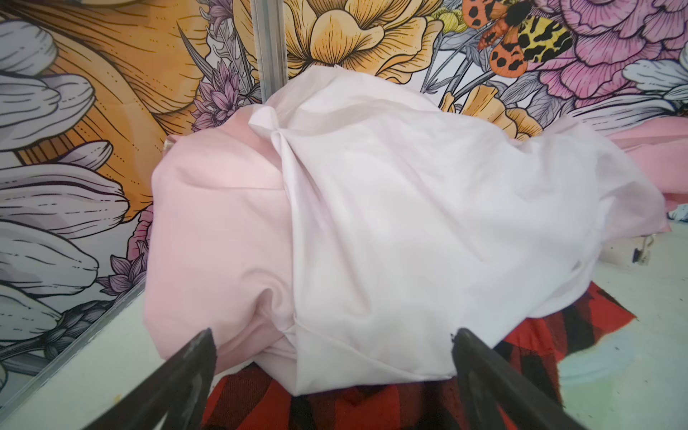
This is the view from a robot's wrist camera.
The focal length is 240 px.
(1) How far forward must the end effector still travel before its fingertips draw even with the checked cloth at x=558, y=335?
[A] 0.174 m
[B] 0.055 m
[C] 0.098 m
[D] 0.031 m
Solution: [B]
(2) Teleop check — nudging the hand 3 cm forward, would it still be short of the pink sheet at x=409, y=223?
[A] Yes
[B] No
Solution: [A]
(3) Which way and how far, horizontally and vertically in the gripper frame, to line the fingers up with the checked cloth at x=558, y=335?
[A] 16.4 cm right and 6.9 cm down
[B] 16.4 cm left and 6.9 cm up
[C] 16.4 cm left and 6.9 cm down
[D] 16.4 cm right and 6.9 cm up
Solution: [A]
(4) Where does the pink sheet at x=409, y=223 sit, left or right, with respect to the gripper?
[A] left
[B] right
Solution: [B]
